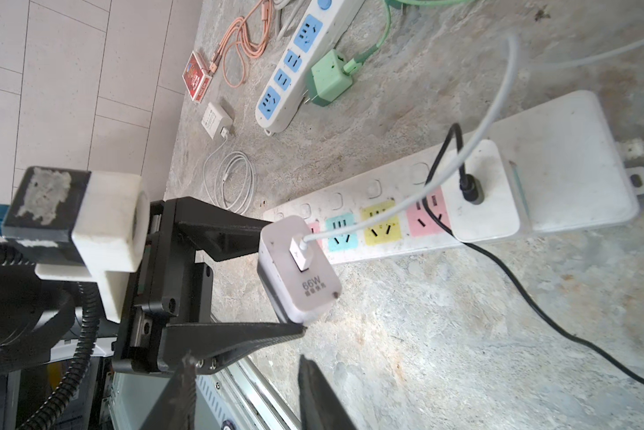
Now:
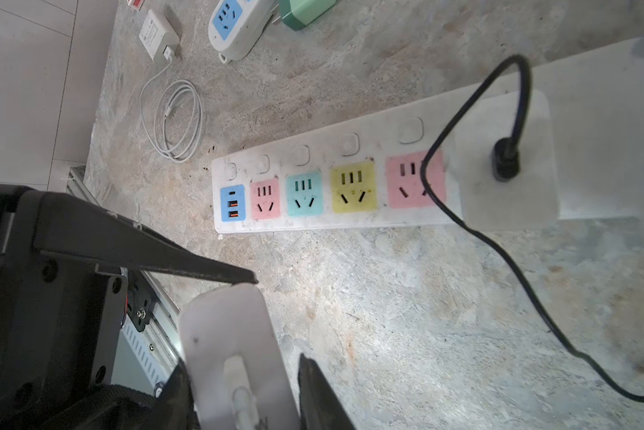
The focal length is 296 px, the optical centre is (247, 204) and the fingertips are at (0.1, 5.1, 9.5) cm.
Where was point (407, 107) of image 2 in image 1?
[415, 156]
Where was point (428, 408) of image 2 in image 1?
[479, 422]
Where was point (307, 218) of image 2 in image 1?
[345, 252]
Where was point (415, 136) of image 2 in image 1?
[423, 177]
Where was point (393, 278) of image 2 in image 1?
[428, 299]
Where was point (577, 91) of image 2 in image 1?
[541, 132]
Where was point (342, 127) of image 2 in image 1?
[366, 176]
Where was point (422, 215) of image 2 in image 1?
[439, 240]
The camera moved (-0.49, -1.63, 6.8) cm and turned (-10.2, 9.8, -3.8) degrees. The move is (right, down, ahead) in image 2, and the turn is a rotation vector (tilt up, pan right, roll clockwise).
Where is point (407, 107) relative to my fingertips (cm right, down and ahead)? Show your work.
In image 1: (415, 156)
Lens distortion: small
Corrected for the turn = (415, 156) rotated by (10.2, -9.8, 3.8) degrees = (363, 115)
Parallax in x = 363 - 407 = -44 px
Pixels from centre = 363 - 247 = 116 px
Depth = (focal length × move right - pixels from centre × move ahead) / parallax = (296 × (-0.49) - 116 × 6.8) / (-44) = (-145.04 - 788.8) / (-44) = -933.84 / (-44) = 21.2 cm
Right of the camera ≈ 11.5 cm
Down from the camera ≈ -6.5 cm
Offset = (right, down, depth) - fingertips = (11.5, -6.5, 21.2) - (0.1, 5.1, 9.5) = (11.4, -11.6, 11.7) cm
Between the fingers? no
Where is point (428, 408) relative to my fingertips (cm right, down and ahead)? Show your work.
In image 1: (479, 422)
Lens distortion: small
Corrected for the turn = (479, 422) rotated by (10.2, -9.8, 3.8) degrees = (379, 344)
Parallax in y = 344 - 408 = -64 px
Pixels from centre = 344 - 204 = 140 px
Depth = (focal length × move down - pixels from centre × move ahead) / parallax = (296 × (-1.63) - 140 × 6.8) / (-64) = (-482.48 - 952) / (-64) = -1434.48 / (-64) = 22.4 cm
Right of the camera ≈ 13.8 cm
Down from the camera ≈ 14.4 cm
Offset = (right, down, depth) - fingertips = (13.8, 14.4, 22.4) - (0.1, 5.1, 9.5) = (13.7, 9.3, 12.9) cm
Between the fingers? no
